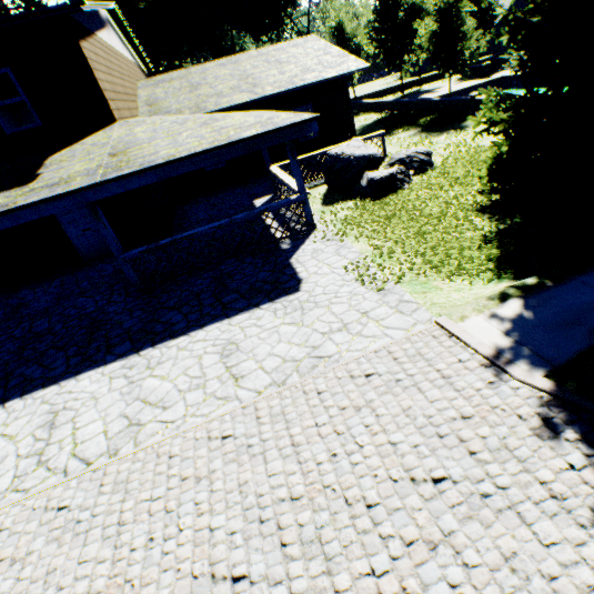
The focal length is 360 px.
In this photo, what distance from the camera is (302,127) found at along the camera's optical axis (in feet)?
27.1

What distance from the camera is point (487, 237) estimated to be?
284 inches

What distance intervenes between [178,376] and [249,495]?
279cm

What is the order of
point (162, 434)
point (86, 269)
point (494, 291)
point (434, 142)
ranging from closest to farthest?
point (162, 434) < point (494, 291) < point (86, 269) < point (434, 142)

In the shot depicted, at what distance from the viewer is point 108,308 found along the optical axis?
9.46 metres

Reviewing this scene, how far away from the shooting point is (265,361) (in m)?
6.00

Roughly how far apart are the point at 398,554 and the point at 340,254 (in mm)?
6160

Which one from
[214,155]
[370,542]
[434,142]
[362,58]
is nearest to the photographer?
[370,542]

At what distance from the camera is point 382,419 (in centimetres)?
442

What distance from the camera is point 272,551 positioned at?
3.58m

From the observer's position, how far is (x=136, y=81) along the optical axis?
19.2 metres

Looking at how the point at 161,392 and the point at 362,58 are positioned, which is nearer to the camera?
the point at 161,392

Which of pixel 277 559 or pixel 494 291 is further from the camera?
pixel 494 291

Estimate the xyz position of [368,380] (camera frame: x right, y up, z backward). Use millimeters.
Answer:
(1011, -1155, -5018)

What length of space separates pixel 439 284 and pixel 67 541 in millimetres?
6351

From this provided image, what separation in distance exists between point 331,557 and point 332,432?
1306 mm

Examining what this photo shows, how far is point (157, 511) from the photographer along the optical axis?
4.31 meters

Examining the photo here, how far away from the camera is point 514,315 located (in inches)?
202

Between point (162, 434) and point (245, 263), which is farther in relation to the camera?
point (245, 263)

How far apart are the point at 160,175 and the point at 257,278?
3159 millimetres

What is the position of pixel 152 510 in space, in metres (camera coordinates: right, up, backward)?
(-1.64, -2.43, -4.34)

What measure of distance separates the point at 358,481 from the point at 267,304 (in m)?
4.23

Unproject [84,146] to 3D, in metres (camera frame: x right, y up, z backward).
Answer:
(-5.97, 4.30, -10.16)
